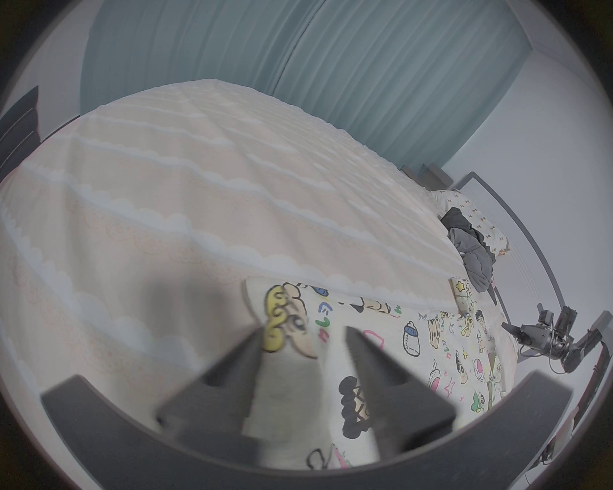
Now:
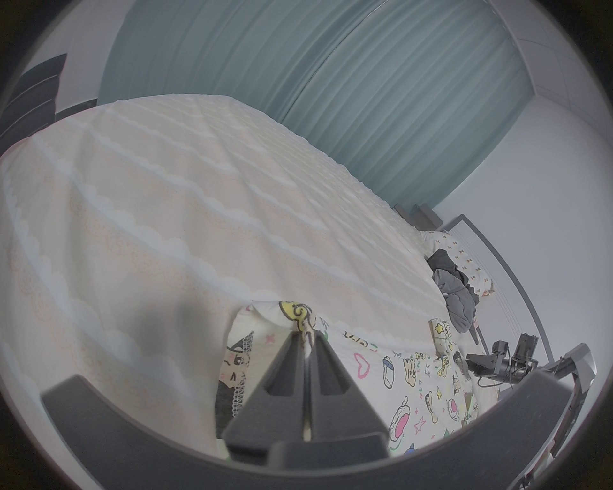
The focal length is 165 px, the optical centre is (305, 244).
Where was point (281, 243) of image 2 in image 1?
[289, 206]
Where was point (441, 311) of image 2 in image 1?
[459, 270]
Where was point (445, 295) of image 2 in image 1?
[462, 254]
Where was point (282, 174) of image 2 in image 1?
[280, 141]
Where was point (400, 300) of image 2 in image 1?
[419, 258]
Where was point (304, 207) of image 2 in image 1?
[308, 171]
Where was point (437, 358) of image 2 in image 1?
[460, 316]
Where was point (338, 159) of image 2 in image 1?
[337, 124]
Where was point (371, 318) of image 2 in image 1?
[392, 277]
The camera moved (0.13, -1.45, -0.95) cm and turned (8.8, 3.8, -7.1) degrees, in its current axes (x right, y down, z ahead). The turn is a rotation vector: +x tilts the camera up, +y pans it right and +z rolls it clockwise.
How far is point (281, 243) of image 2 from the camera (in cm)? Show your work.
Match in image 1: (289, 206)
Lens distortion: small
Corrected for the turn = (289, 206) rotated by (-8.8, -3.8, 7.1) degrees = (282, 229)
Disparity in y = 229 - 243 = -14 px
Pixels from centre = 229 - 244 = -15 px
Depth = (focal length * move down - pixels from centre * move ahead) / disparity = (165 * (-1.45) - (-15) * (-0.95)) / (-14) = (-239.25 - 14.25) / (-14) = -253.5 / (-14) = 18.1 cm
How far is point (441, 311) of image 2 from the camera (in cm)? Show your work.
Match in image 1: (459, 270)
Lens distortion: too large to triangulate
Depth ~ 40.8 cm
